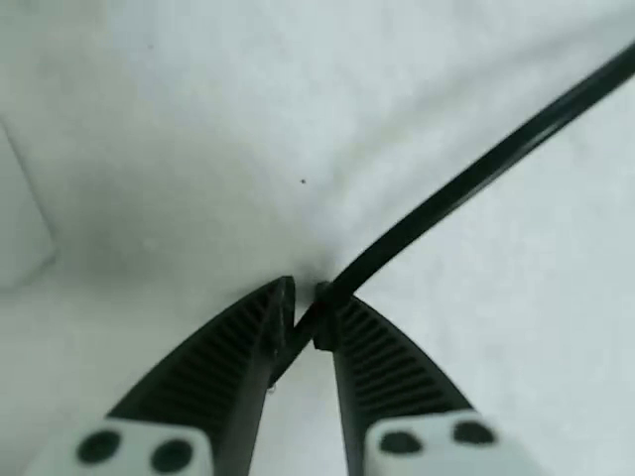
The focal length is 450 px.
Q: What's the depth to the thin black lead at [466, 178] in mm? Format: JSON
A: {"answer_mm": 96}
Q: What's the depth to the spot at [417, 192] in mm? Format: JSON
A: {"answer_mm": 106}
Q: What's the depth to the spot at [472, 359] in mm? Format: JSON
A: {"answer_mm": 127}
